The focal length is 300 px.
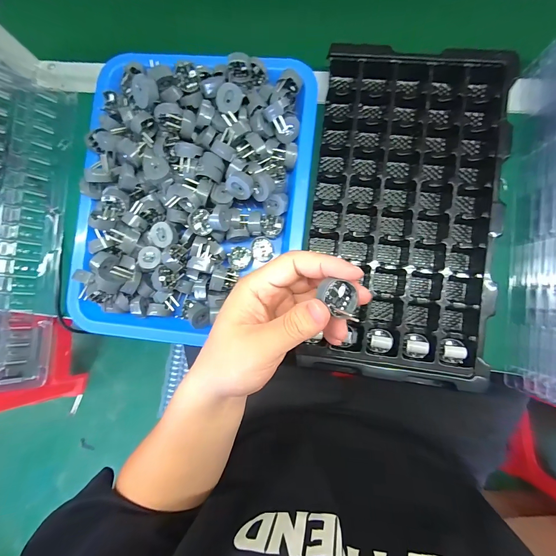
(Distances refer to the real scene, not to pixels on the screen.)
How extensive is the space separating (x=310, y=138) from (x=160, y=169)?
166 millimetres

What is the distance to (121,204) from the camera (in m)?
0.340

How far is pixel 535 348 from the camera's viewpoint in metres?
0.297

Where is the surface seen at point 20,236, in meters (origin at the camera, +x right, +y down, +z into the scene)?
(-0.296, -0.048, 0.345)

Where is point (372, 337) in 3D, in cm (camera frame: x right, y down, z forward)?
(10.2, 6.4, 32.3)

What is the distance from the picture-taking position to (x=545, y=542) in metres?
0.719

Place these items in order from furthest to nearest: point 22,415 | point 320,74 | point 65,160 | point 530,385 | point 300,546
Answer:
point 22,415, point 65,160, point 320,74, point 530,385, point 300,546

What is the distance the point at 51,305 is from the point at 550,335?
544mm

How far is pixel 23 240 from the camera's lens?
349 millimetres

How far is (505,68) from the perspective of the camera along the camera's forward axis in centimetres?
31.1

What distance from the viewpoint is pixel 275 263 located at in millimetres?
215

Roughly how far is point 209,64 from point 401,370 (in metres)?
0.400

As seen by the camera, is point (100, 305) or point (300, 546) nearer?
point (300, 546)

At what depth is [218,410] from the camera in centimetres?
24.6

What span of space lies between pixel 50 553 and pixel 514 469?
44.63 inches

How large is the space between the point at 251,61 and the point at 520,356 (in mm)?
425

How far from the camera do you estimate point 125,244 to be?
329mm

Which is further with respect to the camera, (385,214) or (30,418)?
(30,418)

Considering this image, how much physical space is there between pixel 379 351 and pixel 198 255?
21.8cm

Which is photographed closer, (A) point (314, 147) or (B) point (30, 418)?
(A) point (314, 147)

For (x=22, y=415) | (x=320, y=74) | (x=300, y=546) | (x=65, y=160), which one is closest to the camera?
(x=300, y=546)

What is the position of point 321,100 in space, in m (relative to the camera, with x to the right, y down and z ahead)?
(0.050, -0.203, 0.342)

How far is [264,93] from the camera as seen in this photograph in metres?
0.339
